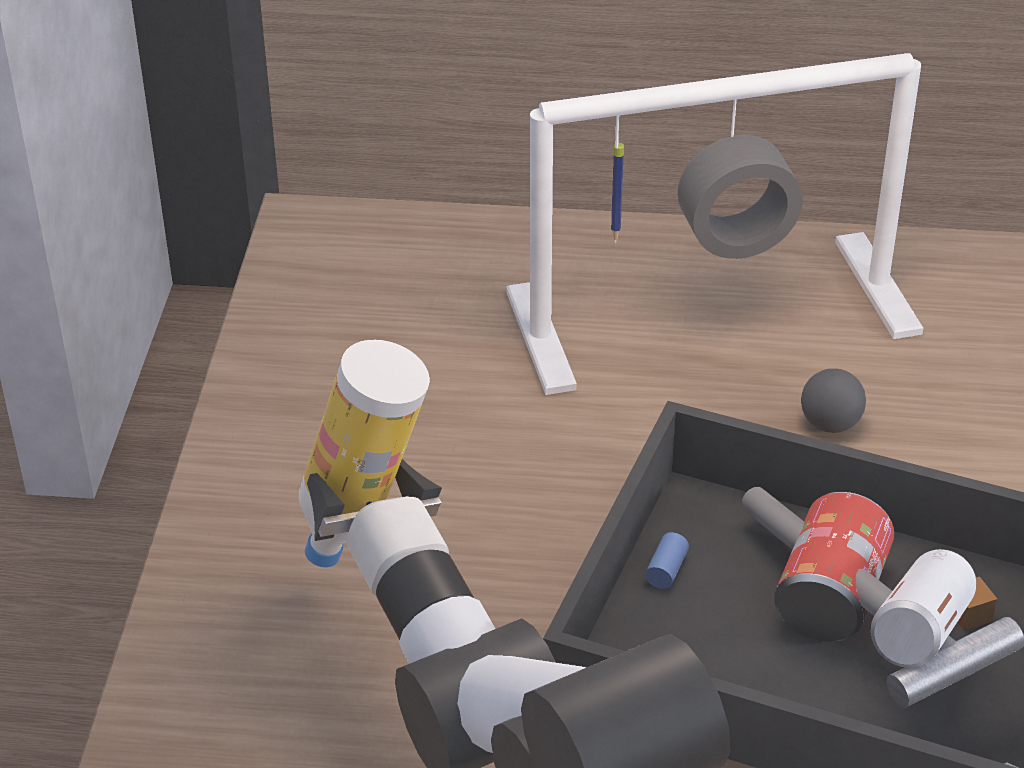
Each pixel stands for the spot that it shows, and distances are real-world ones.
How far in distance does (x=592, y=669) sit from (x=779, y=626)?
1.511 feet

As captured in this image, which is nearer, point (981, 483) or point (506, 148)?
point (981, 483)

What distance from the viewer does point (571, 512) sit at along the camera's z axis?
5.772 feet

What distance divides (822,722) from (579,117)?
588 mm

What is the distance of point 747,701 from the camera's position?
1502 millimetres

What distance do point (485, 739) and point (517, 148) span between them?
2.069 metres

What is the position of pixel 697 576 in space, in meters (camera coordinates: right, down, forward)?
(0.157, 0.163, 1.696)

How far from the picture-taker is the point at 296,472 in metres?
1.800

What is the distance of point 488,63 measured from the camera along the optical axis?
139.68 inches

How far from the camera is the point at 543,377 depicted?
188.0cm

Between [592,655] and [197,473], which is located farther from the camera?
[197,473]

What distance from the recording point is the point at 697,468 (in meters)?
1.779

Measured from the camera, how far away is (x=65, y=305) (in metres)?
2.528

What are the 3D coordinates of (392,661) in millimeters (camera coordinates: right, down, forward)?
(-97, 226, 1630)

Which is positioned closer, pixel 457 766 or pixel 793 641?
pixel 457 766

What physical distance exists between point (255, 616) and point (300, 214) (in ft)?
1.865

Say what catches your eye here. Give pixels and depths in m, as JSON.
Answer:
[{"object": "ball", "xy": [833, 400], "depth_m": 1.797}, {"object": "can", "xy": [833, 566], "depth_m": 1.602}]

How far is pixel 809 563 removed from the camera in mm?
1608
